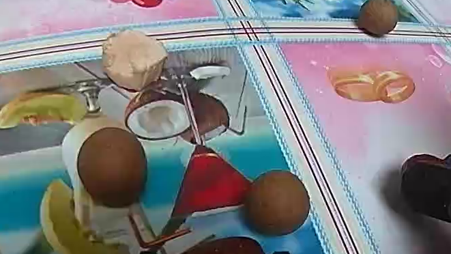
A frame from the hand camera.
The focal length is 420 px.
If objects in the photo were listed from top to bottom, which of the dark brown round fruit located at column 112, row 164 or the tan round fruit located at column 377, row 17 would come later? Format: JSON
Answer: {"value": "the dark brown round fruit"}
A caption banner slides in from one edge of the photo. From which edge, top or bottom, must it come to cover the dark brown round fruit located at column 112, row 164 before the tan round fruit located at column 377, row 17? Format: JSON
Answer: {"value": "bottom"}
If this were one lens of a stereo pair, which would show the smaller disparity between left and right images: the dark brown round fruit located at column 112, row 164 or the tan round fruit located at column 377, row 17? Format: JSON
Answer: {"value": "the tan round fruit"}
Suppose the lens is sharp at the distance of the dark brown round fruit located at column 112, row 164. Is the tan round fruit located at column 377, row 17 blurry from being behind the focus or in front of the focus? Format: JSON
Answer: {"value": "behind the focus"}
